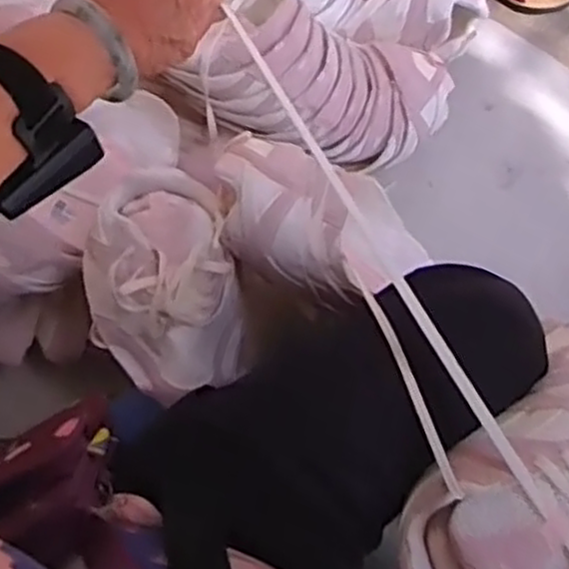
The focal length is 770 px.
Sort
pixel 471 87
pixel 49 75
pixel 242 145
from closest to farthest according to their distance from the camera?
pixel 49 75 < pixel 242 145 < pixel 471 87

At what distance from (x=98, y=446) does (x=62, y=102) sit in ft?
0.754

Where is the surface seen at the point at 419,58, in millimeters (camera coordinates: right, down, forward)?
(156, -261, 861)

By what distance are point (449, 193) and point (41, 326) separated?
0.532 m

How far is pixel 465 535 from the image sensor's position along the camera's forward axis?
1.543 feet

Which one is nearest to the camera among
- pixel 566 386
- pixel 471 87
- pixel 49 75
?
pixel 49 75

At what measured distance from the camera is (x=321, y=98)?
0.801 metres

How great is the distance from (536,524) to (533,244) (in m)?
0.565

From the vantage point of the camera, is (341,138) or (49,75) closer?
(49,75)

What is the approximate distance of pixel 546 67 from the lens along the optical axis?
98.8 cm

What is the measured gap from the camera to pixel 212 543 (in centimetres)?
43.6

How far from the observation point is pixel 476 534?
0.467m

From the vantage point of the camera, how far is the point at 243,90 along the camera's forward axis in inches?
29.86

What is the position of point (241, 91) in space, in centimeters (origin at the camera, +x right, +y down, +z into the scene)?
(-4.4, -19.5, 76.0)

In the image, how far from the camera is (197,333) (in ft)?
2.245

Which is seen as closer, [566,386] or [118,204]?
[566,386]

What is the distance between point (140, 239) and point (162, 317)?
0.070m

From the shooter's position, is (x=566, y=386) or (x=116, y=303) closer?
(x=566, y=386)

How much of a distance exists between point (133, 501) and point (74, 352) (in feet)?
1.228

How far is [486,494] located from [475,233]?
0.580 metres

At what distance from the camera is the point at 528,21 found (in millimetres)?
1025

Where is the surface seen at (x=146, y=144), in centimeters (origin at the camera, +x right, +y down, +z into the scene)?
(-14.1, -14.4, 77.6)

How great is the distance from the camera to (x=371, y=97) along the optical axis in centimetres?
84.0
